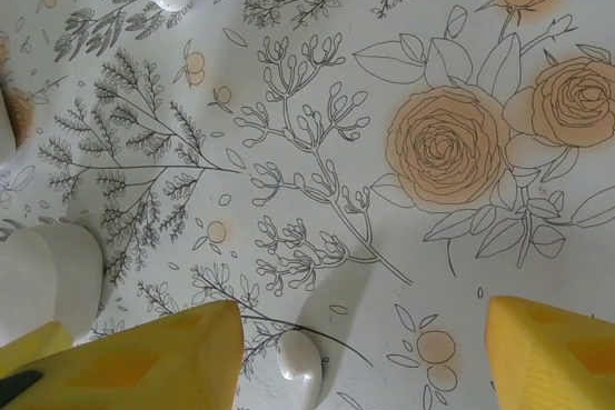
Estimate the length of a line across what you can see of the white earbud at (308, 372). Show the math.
Actual size: about 1.2 cm
Endpoints: (287, 379), (321, 369)
Apparent size = sqrt((321 - 287)^2 + (379 - 369)^2) = 35 px
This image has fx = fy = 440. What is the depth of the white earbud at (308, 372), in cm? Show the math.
Depth = focal length * actual size / apparent size = 440 * 1.2 / 35 = 15.1 cm
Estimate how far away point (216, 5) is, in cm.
17.4
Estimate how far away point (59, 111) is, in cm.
21.0
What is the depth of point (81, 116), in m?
0.20
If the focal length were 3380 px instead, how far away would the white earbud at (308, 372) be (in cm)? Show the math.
Depth = focal length * actual size / apparent size = 3380 * 1.2 / 35 = 115.9 cm
